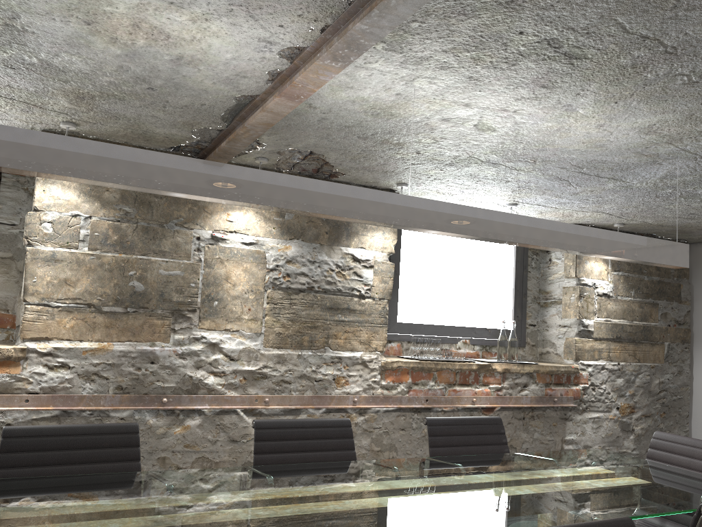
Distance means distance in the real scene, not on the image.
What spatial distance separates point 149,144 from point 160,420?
1453 mm

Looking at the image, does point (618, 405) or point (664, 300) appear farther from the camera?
point (664, 300)

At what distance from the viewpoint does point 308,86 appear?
6.75ft

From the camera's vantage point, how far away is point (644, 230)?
188 inches

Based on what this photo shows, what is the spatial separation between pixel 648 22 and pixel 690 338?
4208mm

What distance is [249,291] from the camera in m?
3.45

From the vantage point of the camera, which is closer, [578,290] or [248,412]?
[248,412]

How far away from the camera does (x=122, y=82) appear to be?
2350 millimetres

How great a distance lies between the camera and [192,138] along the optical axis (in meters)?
3.05

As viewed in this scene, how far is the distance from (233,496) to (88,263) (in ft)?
5.48

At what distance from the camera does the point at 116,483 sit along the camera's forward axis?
1.99m

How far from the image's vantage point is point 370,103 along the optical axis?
7.97 feet

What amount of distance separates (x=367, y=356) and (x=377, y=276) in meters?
0.50

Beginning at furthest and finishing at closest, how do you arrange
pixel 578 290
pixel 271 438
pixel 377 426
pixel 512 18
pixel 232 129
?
pixel 578 290, pixel 377 426, pixel 232 129, pixel 271 438, pixel 512 18

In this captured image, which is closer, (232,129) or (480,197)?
(232,129)

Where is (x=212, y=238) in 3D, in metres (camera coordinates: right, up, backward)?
(-0.77, 0.14, -3.37)

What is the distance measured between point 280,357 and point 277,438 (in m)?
0.90

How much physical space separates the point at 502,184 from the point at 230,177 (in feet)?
7.09

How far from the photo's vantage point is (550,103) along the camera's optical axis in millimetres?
2312

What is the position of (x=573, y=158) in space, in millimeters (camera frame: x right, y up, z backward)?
(1098, 516, -3000)

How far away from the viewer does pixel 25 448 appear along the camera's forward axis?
85.4 inches

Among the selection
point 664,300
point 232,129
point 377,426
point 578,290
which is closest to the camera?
point 232,129

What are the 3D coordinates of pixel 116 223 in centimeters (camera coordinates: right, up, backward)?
(-122, 21, -316)
